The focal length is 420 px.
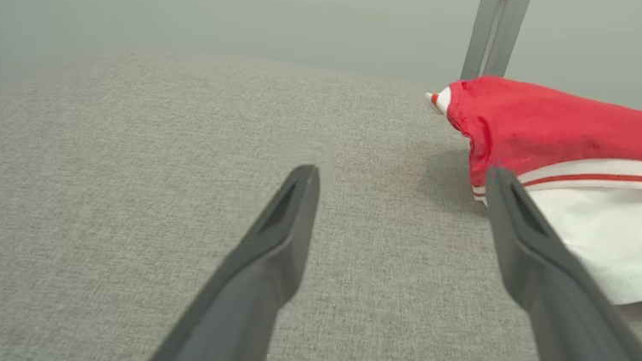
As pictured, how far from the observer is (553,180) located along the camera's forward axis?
233 millimetres

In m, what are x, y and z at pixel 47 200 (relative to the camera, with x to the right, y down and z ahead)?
(-0.156, 0.011, 0.264)

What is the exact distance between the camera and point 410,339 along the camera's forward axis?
0.647 ft

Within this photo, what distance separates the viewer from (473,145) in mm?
223

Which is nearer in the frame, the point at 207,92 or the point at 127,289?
the point at 127,289

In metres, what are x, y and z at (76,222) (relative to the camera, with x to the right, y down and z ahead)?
(-0.132, 0.023, 0.250)

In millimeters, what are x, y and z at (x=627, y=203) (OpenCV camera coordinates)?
(185, 15, 224)

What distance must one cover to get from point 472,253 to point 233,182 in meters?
0.15

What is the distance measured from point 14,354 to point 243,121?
0.20 m

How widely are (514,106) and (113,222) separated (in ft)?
0.78

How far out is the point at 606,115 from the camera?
9.04 inches

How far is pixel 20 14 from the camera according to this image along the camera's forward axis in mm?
794

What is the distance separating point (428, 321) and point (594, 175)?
13.3cm

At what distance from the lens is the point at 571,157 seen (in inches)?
8.81

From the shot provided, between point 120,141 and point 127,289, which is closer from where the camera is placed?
point 127,289

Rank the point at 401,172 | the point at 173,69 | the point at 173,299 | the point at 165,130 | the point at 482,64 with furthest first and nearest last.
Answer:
1. the point at 482,64
2. the point at 173,69
3. the point at 165,130
4. the point at 401,172
5. the point at 173,299

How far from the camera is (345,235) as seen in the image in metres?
0.24

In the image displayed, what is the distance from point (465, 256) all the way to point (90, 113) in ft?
0.97

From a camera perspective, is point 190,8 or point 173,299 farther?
point 190,8

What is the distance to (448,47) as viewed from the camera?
2.299 ft

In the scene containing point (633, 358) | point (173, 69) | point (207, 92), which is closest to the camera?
point (633, 358)

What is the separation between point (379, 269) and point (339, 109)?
0.566 ft

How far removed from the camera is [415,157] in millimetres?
305
